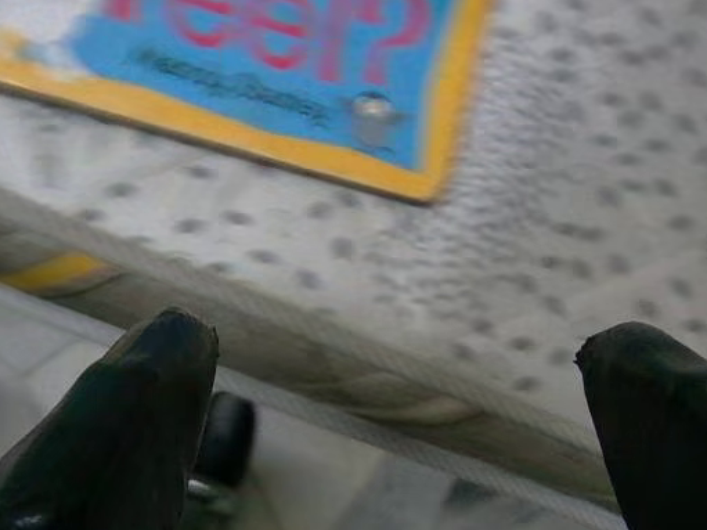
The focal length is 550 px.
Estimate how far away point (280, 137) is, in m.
0.203
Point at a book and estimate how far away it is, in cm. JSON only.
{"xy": [255, 61], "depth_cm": 19.9}
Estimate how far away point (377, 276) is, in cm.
21.5
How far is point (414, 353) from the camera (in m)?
0.219
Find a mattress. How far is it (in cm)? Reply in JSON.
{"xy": [602, 201], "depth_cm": 22.6}
